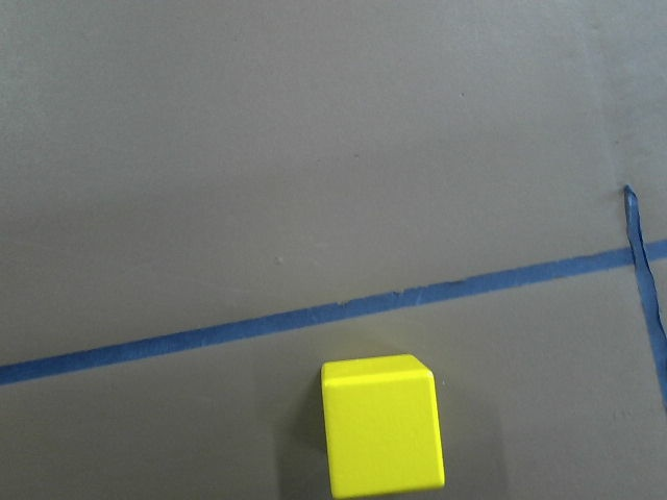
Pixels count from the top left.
<question>Checking: how far is the point at (293,386) from my camera right now?</question>
<answer>25.2 cm</answer>
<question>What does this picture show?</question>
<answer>A bright yellow block sits on a plain greyish surface marked with strips of blue tape.</answer>
<question>Could you estimate how far the point at (190,478) is from the camera?</question>
<answer>24.9 cm</answer>
<question>What's the range from the camera to the yellow block at (383,425)?</question>
<answer>20.4 cm</answer>
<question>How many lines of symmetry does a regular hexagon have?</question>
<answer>A regular hexagon has six lines of symmetry.</answer>
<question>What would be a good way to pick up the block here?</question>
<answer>Grip it by two opposite sides</answer>
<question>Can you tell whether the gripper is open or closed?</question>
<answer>No, the gripper isn't visible</answer>
